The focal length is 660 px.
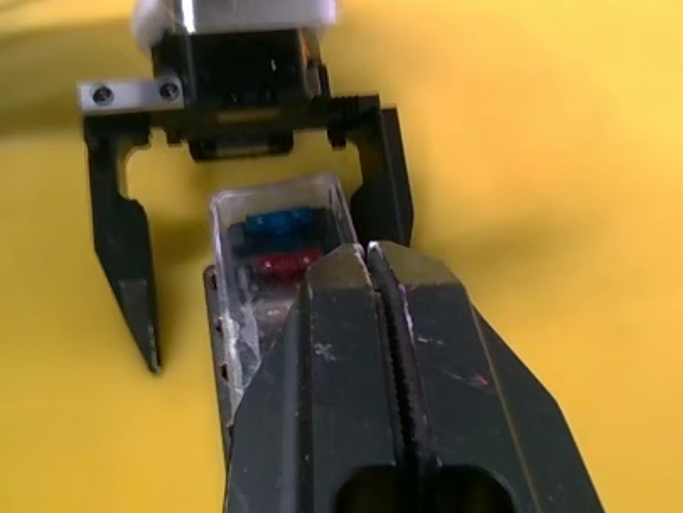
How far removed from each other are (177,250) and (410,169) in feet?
0.258

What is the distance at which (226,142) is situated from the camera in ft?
0.696

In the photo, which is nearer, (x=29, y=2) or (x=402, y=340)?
(x=402, y=340)

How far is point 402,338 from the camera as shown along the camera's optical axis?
6.9cm

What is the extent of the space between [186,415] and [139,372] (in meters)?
0.019

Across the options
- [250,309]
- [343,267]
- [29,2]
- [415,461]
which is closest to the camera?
[415,461]

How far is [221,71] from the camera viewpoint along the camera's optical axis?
0.183 meters

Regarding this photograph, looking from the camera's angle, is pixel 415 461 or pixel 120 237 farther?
pixel 120 237

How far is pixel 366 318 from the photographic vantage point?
0.071 m

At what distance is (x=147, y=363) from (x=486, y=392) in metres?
0.136

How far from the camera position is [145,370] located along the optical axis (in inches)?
7.17

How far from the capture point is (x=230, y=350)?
0.162 m

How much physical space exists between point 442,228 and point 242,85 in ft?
0.243

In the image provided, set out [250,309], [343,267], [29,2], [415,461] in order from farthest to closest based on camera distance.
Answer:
[29,2] > [250,309] > [343,267] > [415,461]

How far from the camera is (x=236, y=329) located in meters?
0.163

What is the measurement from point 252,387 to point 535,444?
0.028 m

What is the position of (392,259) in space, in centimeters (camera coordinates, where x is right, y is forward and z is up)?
(0.6, 8.4, 0.0)

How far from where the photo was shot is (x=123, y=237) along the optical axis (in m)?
0.186

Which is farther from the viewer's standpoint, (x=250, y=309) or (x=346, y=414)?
(x=250, y=309)

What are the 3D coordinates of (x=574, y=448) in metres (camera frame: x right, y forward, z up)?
(0.022, 0.065, -0.018)

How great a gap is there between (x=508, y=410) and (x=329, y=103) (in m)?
0.146

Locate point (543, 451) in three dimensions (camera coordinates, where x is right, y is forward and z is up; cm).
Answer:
(1.9, 6.3, -1.8)

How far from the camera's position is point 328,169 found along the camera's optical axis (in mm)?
222
